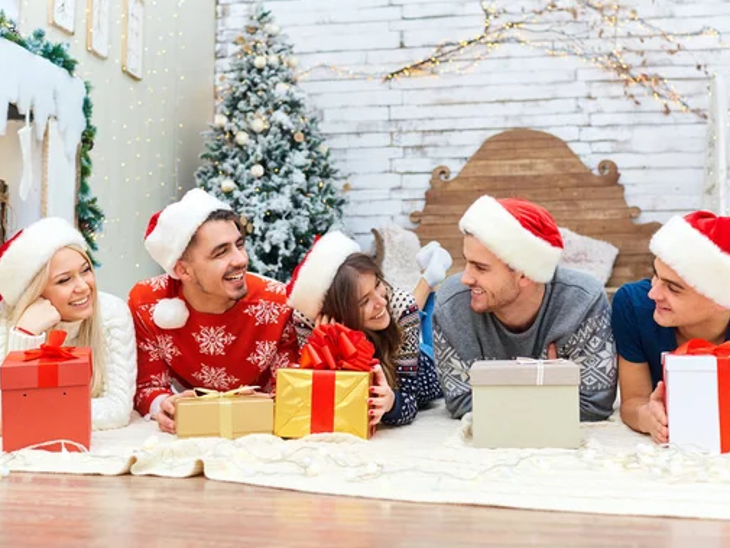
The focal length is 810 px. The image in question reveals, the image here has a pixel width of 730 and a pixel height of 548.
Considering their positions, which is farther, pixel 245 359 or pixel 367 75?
pixel 367 75

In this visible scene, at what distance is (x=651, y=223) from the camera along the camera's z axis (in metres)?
5.47

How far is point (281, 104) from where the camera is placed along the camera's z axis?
5399 millimetres

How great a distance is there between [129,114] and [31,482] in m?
3.92

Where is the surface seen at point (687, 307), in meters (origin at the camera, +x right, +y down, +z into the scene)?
(0.81, 0.08, 2.04)

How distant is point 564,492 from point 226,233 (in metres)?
1.37

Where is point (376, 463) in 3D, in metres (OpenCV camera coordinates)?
(0.02, 0.39, 1.69)

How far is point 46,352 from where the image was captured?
1.91 m

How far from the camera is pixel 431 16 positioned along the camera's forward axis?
19.3ft

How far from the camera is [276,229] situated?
515cm

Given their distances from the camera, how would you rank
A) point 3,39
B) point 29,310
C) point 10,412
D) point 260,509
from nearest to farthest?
point 260,509 < point 10,412 < point 29,310 < point 3,39

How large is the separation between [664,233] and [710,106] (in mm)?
3604

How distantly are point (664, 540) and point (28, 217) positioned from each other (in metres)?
3.49

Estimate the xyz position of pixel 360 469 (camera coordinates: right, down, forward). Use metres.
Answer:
(-0.01, 0.40, 1.65)

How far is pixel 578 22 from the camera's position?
5.64 metres

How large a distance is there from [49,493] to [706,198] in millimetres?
4783

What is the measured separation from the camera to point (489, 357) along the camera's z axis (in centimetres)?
234

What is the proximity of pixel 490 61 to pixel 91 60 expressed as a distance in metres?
2.72

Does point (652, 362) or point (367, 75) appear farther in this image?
point (367, 75)

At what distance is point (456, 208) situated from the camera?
5.73 metres

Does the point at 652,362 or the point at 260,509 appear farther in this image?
the point at 652,362

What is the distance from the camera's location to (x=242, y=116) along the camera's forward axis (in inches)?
214

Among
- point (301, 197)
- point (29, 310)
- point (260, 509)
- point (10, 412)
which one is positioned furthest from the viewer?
point (301, 197)
